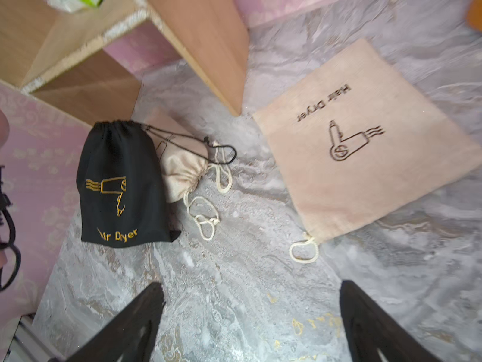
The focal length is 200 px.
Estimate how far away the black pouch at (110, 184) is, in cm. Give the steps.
Actual size ≈ 13.8 cm
Edges: (77, 188), (162, 179)
Size in the image = √((162 - 77)² + (188 - 179)²) = 85 px
Depth = focal length × actual size / size in the image = 200 × 13.8 / 85 = 32.5 cm
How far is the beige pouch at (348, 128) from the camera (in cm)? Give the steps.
Actual size ≈ 24.0 cm
Edges: (315, 70), (394, 209)
Size in the image = √((394 - 315)² + (209 - 70)²) = 160 px
Depth = focal length × actual size / size in the image = 200 × 24.0 / 160 = 30.0 cm
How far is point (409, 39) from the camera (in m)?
0.30
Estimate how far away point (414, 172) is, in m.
0.25
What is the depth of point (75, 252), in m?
0.52
